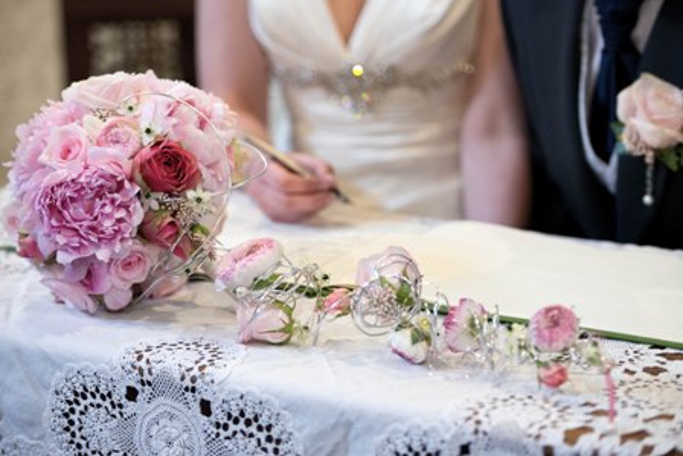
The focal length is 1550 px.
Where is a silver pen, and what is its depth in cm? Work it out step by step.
Location: (287, 162)
Opposite edges: (243, 134), (349, 202)
Size in the image = sqrt((349 - 243)^2 + (202 - 134)^2) = 126 px
Physical size ≈ 12.5 cm
Depth = focal length * physical size / size in the image = 1550 * 12.5 / 126 = 153.8 cm
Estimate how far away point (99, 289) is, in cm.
121.5
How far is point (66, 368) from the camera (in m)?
1.185
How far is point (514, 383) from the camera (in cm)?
110.6
